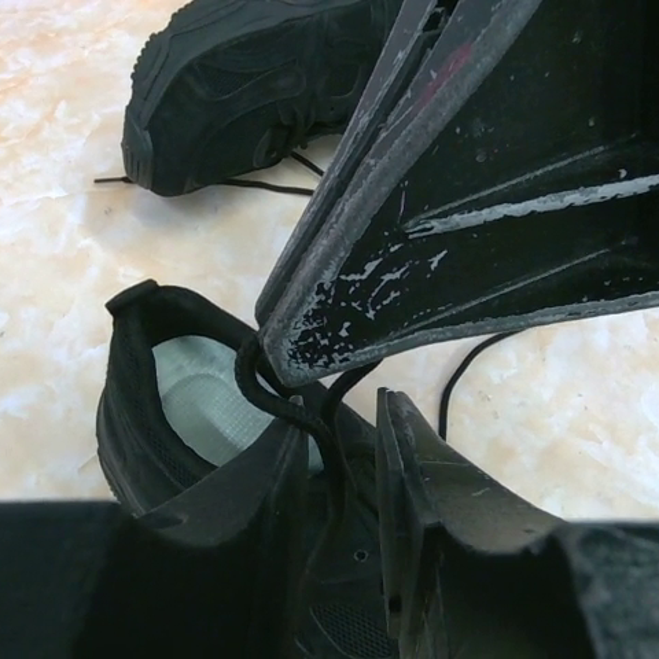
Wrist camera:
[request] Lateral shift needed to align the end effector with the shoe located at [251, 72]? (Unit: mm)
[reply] 53 millimetres to the left
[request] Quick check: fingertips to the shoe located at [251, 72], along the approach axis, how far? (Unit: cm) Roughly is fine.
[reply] Approx. 23 centimetres
